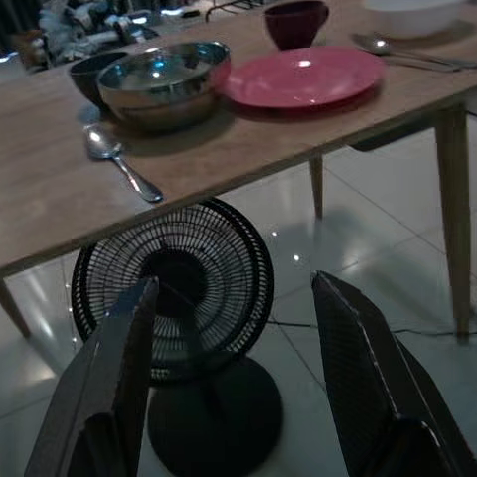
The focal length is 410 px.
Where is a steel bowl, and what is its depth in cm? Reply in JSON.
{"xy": [162, 89], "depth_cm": 44.3}
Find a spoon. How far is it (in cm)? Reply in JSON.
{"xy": [102, 146], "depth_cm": 46.0}
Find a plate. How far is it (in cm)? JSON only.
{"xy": [301, 79], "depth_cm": 51.0}
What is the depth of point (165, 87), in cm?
44.2
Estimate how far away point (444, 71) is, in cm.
46.8
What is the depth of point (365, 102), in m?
0.446
